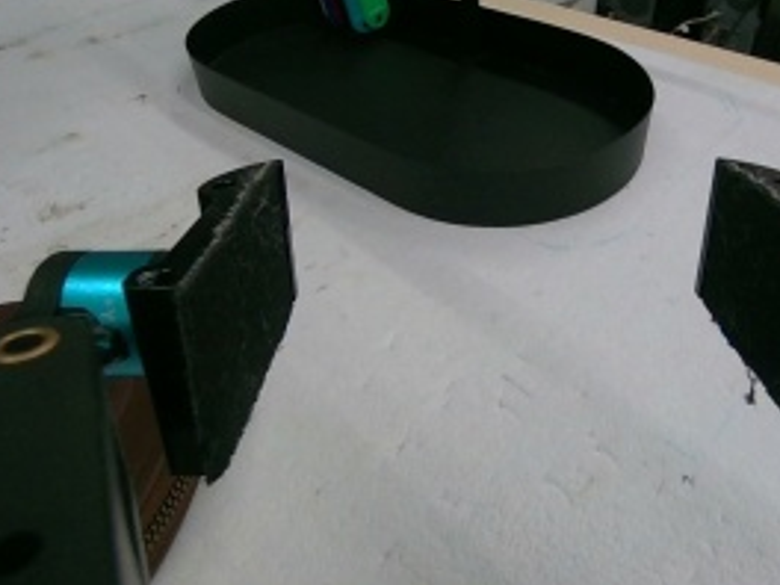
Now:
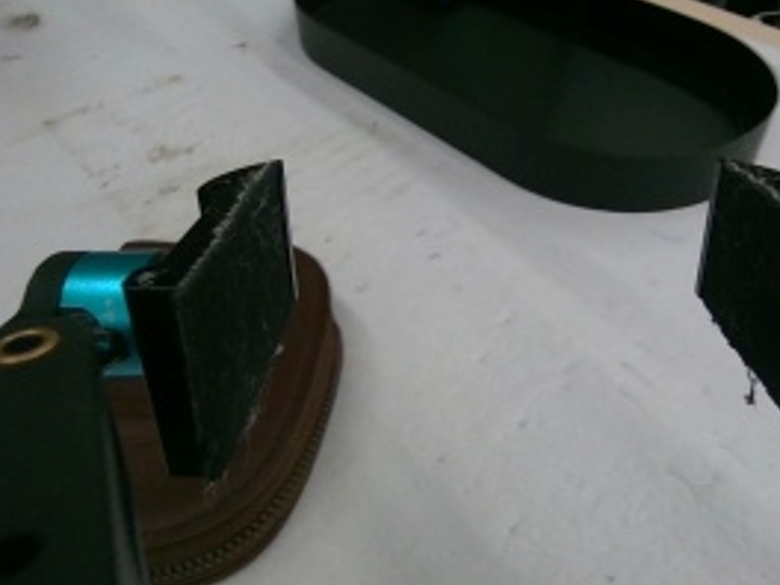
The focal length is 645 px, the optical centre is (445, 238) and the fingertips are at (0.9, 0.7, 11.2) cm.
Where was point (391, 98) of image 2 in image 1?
[287, 137]
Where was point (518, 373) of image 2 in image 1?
[399, 397]
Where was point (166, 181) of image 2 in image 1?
[55, 240]
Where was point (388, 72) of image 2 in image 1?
[278, 111]
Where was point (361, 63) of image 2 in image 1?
[258, 105]
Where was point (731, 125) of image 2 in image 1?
[616, 131]
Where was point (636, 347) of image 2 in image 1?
[518, 358]
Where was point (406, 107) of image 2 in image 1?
[301, 144]
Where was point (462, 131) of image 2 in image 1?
[356, 163]
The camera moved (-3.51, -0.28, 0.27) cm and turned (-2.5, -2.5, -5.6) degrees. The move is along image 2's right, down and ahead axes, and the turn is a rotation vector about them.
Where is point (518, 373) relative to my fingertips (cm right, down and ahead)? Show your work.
Match in image 1: (399, 397)
Lens distortion: small
With the camera's turn undone = (399, 397) rotated by (2.5, 2.5, 5.6) degrees = (414, 363)
Disparity in x = 414 - 518 = -104 px
Pixels from centre = 414 - 445 = -31 px
Depth = (focal length * move right - pixels from centre * move ahead) / disparity = (645 * (-3.51) - (-31) * 0.27) / (-104) = (-2263.95 - (-8.37)) / (-104) = -2255.58 / (-104) = 21.7 cm
Right of the camera = (x - centre x) * depth / focal length = (518 - 445) * 21.7 / 645 = 2.5 cm
Down from the camera = (y - centre y) * depth / focal length = (373 - 238) * 21.7 / 645 = 4.5 cm
From the fingertips = (right, down, depth) - fingertips = (2.5, 4.5, 21.7) - (0.9, 0.7, 11.2) = (1.6, 3.8, 10.5) cm
Between the fingers? no
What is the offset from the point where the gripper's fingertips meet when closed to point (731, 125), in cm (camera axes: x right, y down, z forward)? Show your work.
Match in image 1: (616, 131)
Lens distortion: small
With the camera's turn undone = (616, 131) rotated by (2.5, 2.5, 5.6) degrees = (659, 119)
Disparity in x = 659 - 731 = -72 px
Pixels from centre = 659 - 445 = 214 px
Depth = (focal length * move right - pixels from centre * move ahead) / disparity = (645 * (-3.51) - 214 * 0.27) / (-72) = (-2263.95 - 57.78) / (-72) = -2321.73 / (-72) = 32.2 cm
Right of the camera = (x - centre x) * depth / focal length = (731 - 445) * 32.2 / 645 = 14.3 cm
Down from the camera = (y - centre y) * depth / focal length = (125 - 238) * 32.2 / 645 = -5.6 cm
From the fingertips = (right, down, depth) - fingertips = (14.3, -5.6, 32.2) - (0.9, 0.7, 11.2) = (13.4, -6.3, 21.0) cm
Between the fingers? no
